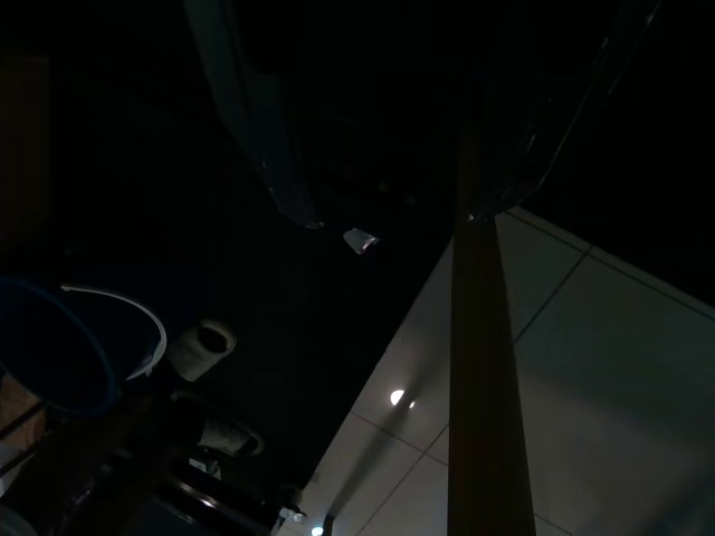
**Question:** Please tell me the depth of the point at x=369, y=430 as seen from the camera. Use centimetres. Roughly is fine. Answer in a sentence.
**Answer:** Looking through the camera, the point at x=369, y=430 is about 105 centimeters away.

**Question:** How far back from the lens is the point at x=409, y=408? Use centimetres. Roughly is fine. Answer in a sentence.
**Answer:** From the look of it, the point at x=409, y=408 is 98 centimeters from the camera.

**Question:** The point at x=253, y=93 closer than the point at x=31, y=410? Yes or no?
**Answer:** Yes.

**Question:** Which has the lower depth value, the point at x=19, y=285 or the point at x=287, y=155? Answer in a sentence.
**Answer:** For the point at x=19, y=285 versus the point at x=287, y=155, closer to the camera is the point at x=287, y=155.

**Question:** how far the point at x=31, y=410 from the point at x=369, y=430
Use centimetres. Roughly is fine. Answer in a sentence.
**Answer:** The direct distance between the point at x=31, y=410 and the point at x=369, y=430 works out to 73 centimeters.

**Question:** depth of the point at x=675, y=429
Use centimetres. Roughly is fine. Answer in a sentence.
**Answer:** From the lens, the point at x=675, y=429 is about 81 centimeters away.

